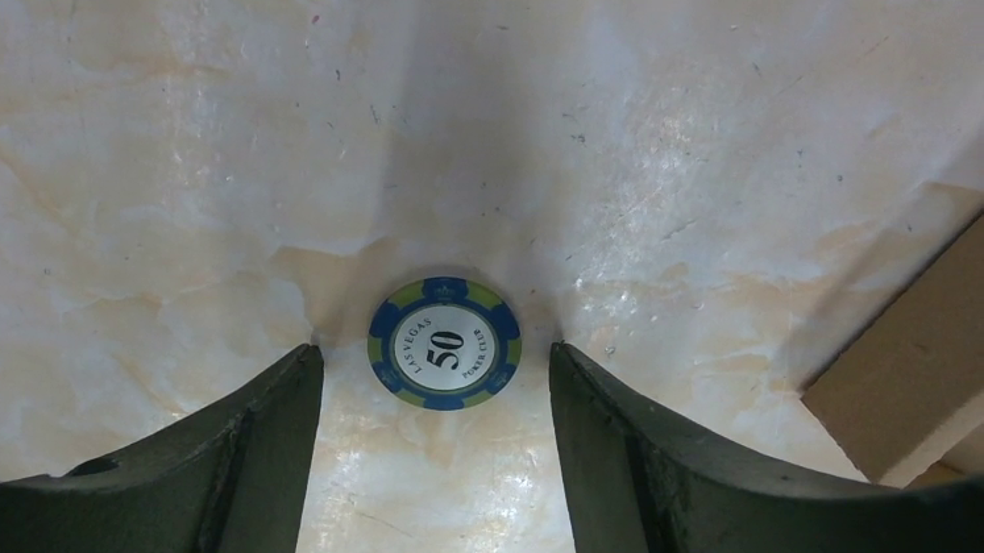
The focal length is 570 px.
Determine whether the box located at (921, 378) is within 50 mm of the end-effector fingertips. no
